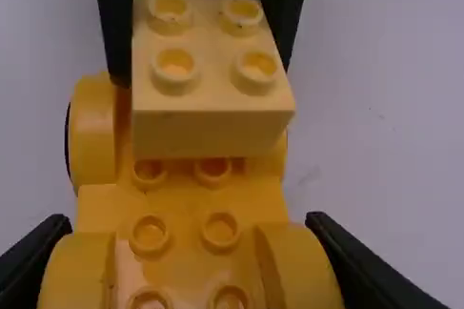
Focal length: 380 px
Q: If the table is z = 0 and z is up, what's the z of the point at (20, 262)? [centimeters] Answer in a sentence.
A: The point at (20, 262) is 3.3 cm above the table.
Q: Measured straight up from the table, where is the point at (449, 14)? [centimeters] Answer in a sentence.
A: Measured up from the table, the point at (449, 14) is at 0.0 cm.
